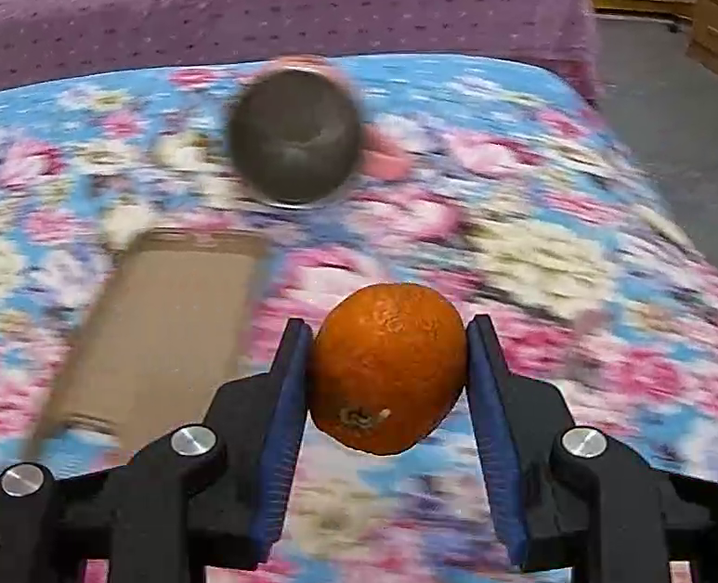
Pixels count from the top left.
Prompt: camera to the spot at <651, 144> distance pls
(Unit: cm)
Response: Looks like 136.3 cm.

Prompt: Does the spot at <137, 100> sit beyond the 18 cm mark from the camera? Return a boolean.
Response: True

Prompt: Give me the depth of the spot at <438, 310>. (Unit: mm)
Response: Around 114 mm.

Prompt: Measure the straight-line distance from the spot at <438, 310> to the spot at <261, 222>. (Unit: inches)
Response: Best guess: 7.6 in.

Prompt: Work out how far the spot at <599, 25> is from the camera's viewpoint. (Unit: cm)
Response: Maybe 214.5 cm.

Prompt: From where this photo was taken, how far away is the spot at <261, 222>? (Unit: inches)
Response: Approximately 11.5 in.

